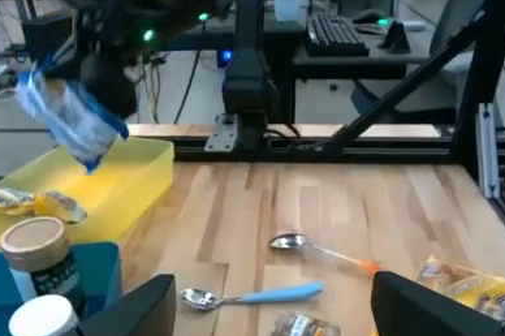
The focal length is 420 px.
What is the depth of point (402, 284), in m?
0.096
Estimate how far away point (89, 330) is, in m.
0.073
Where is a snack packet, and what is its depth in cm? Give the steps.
Position in the image: (67, 108)
Edges: (26, 72), (108, 148)
Size in pixels = √((108 - 26)² + (148 - 72)²) = 112 px
Real size ≈ 12.4 cm
Distance = focal length · real size / size in pixels = 420 · 12.4 / 112 = 46.5 cm
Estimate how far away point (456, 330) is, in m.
0.072
